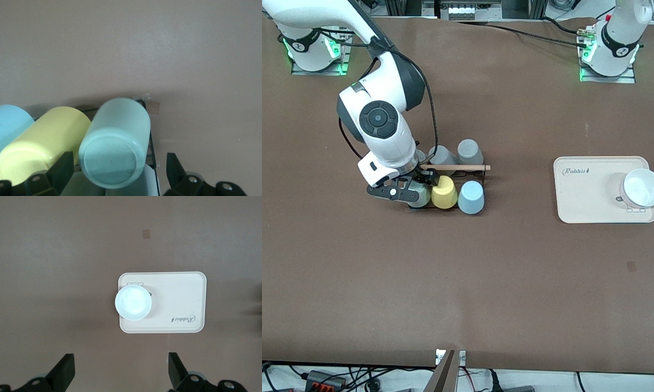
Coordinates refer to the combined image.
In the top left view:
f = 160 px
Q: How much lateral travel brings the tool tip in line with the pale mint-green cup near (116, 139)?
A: 0.3 cm left
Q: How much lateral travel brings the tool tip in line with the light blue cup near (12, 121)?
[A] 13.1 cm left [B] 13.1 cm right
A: A
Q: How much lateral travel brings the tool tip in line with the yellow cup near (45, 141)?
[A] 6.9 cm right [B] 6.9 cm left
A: B
